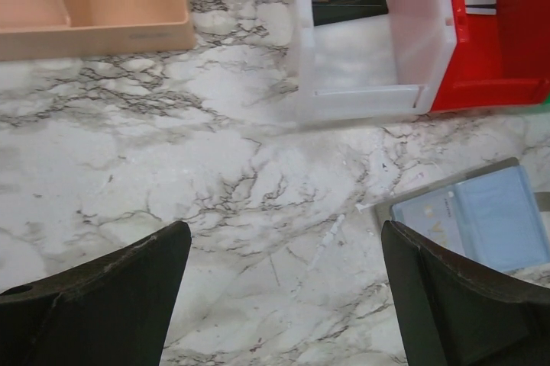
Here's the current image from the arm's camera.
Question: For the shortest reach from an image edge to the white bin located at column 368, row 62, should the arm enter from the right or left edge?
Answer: Right.

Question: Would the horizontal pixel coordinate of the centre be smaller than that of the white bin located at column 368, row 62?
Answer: Yes.

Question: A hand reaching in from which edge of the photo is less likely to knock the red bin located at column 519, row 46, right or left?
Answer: Left.

